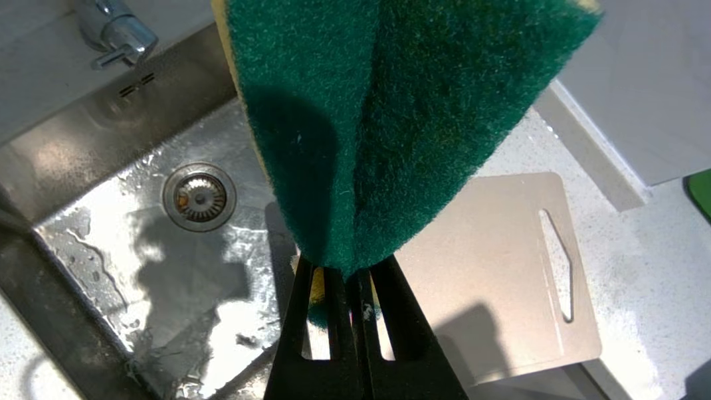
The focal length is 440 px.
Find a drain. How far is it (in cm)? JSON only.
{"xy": [199, 193], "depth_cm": 73.0}
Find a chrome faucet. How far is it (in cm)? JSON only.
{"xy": [113, 30], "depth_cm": 43.0}
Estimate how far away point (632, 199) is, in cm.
58.1
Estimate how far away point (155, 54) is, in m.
0.52
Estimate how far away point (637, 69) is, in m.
0.49
